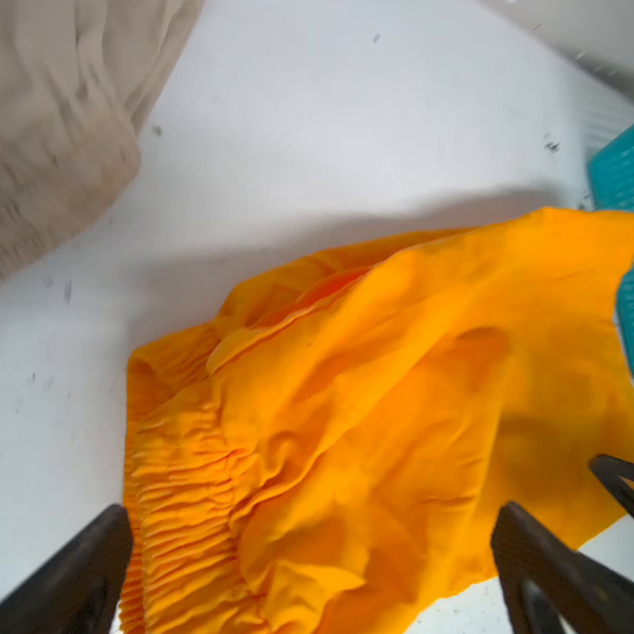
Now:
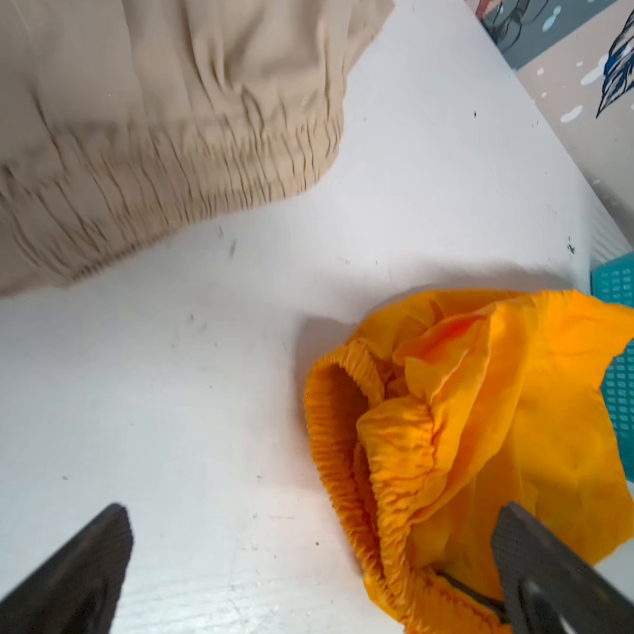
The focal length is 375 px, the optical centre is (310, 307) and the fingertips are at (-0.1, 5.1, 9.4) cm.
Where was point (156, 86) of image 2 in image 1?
out of view
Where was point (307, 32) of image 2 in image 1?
[14, 57]
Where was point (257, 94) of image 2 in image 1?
out of view
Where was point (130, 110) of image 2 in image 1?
out of view
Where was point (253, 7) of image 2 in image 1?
out of view
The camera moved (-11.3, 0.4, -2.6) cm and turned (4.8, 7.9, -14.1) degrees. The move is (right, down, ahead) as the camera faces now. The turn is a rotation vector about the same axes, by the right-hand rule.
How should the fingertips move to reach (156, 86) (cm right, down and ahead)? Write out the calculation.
In image 1: out of view, so can't triangulate
Depth: about 15.3 cm
Right of the camera: about -6.3 cm
Down from the camera: about -8.4 cm
Offset = (right, down, depth) - fingertips = (-6.3, -8.4, 15.3) - (-0.1, 5.1, 9.4) = (-6.2, -13.5, 5.9) cm
Between the fingers? no
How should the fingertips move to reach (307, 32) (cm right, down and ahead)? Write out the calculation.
In image 1: (14, 57)
Lens distortion: small
Without the rotation = (14, 57) rotated by (-4.8, -7.9, 14.1) degrees = (17, 3)
Shift in x = 17 - 307 = -290 px
Pixels from centre = 17 - 310 = -293 px
Depth = (focal length * move right - pixels from centre * move ahead) / shift = (375 * (-11.3) - (-293) * (-2.6)) / (-290) = (-4237.5 - 761.8) / (-290) = -4999.3 / (-290) = 17.2 cm
Right of the camera: about -0.1 cm
Down from the camera: about -11.8 cm
Offset = (right, down, depth) - fingertips = (-0.1, -11.8, 17.2) - (-0.1, 5.1, 9.4) = (0.0, -16.9, 7.8) cm
Between the fingers? no
